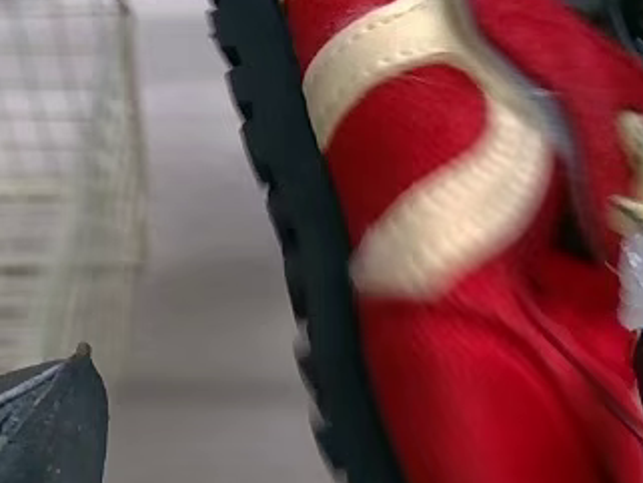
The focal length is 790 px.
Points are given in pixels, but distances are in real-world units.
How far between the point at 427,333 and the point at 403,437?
0.043 feet

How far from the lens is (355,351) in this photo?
0.346 feet

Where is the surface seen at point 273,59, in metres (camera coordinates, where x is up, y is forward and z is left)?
(0.028, 0.125, 0.007)

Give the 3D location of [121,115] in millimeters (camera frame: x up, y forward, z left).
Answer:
(42, 264, 67)

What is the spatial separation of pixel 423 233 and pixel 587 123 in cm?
3.4

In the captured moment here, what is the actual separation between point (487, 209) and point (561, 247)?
0.66 inches

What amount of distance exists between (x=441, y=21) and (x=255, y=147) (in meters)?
0.033

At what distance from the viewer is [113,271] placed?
0.301m

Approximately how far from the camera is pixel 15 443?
69 mm

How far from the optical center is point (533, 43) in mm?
121

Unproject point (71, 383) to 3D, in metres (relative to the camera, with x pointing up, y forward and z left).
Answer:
(-0.016, 0.087, 0.028)

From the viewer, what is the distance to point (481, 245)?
0.103m

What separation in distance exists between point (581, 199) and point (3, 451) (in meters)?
0.086

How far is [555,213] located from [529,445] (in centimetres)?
3.7

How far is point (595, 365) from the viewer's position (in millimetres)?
103

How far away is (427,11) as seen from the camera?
12.2 centimetres

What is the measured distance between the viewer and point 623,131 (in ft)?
0.402

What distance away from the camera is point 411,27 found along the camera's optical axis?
4.71 inches
